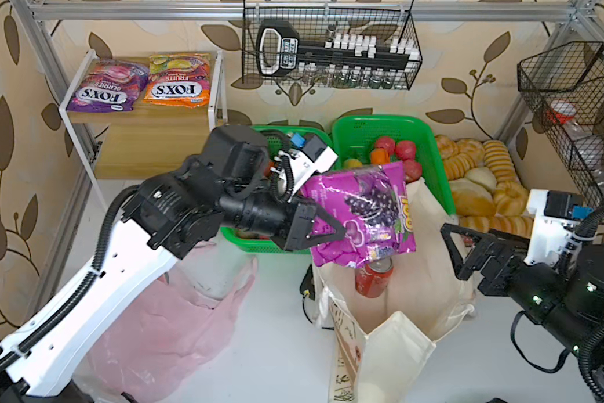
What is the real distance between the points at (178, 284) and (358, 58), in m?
0.61
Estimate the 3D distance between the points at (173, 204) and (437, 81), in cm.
89.3
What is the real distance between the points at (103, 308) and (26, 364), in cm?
13.5
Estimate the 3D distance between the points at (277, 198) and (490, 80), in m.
0.85
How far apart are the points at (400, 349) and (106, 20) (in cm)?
90.3
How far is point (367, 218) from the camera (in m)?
0.57
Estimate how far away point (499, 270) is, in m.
0.50
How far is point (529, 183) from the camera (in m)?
1.14
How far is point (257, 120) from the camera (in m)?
1.18
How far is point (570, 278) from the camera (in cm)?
42.1
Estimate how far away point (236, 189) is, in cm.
49.7
